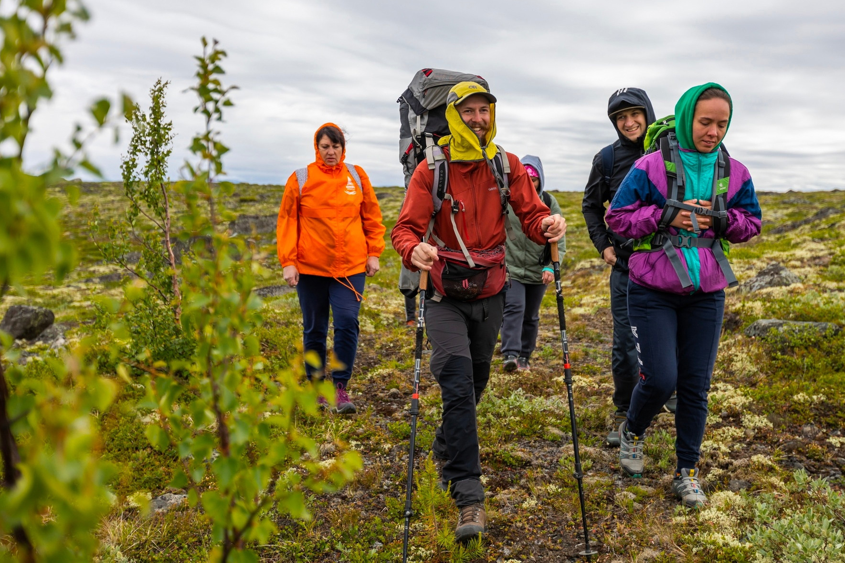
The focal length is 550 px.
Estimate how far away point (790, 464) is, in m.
6.332
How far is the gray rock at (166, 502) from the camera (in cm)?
573.8
